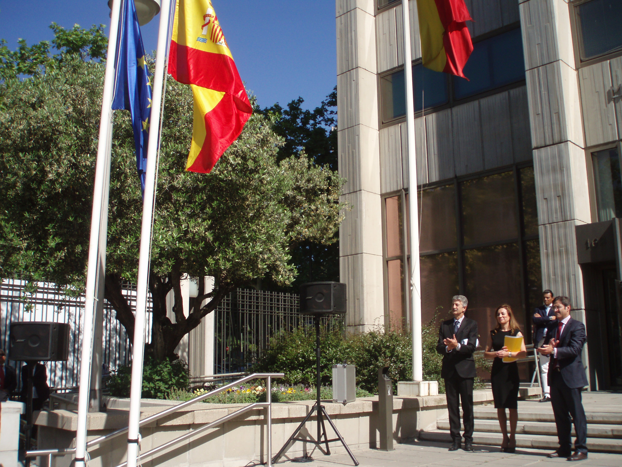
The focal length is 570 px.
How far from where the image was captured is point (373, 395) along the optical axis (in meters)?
10.3

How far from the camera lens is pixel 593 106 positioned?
1309 centimetres

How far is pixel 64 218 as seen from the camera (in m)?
8.92

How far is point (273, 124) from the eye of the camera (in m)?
12.1

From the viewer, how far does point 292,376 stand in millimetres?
12117

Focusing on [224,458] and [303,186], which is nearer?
[224,458]

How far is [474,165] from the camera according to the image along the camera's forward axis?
1512 cm

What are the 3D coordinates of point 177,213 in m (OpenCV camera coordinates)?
(-2.15, -0.32, 9.15)

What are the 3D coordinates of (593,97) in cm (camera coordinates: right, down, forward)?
(655, -314, 1309)

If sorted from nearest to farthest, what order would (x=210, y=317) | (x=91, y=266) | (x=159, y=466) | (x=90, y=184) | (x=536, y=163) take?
(x=91, y=266)
(x=159, y=466)
(x=90, y=184)
(x=536, y=163)
(x=210, y=317)

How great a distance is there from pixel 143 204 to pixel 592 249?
1007cm

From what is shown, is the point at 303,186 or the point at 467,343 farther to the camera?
the point at 303,186

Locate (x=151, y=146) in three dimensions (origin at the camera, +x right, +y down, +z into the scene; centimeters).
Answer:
(-160, -88, 568)

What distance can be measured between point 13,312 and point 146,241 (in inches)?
402

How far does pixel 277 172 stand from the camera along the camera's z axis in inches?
403

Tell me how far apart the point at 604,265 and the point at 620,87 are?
159 inches

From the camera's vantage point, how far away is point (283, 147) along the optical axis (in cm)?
2500

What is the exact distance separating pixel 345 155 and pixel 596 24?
7324 mm

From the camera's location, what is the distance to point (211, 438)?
7242 mm

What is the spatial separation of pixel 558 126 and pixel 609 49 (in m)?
2.26

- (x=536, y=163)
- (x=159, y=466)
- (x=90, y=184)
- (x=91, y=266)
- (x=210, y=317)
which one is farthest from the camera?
(x=210, y=317)

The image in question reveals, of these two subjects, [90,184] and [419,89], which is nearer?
[90,184]

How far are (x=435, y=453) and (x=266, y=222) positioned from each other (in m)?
4.56
